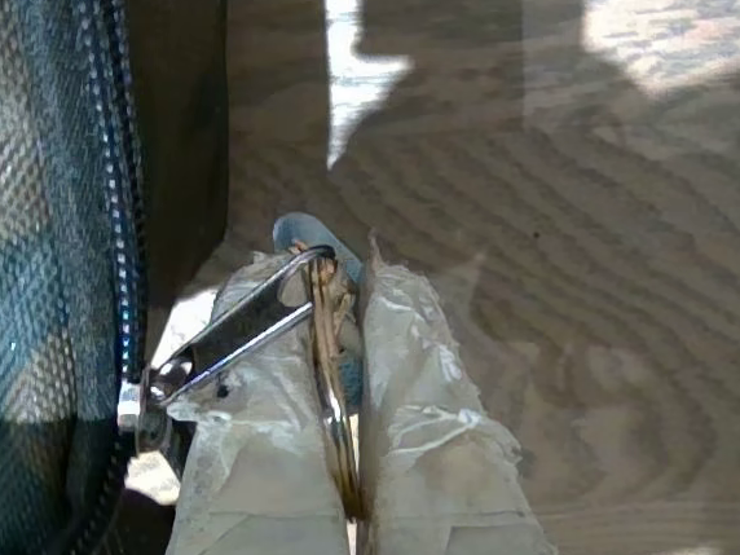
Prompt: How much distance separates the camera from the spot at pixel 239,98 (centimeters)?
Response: It's roughly 26.0 cm from the lens.

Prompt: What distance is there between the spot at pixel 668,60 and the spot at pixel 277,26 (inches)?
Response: Roughly 4.6 in.

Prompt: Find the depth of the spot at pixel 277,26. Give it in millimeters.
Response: Estimated at 254 mm.

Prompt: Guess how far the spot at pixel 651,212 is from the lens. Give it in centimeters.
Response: Looks like 28.0 cm.

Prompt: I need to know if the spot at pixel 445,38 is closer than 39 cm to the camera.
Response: Yep

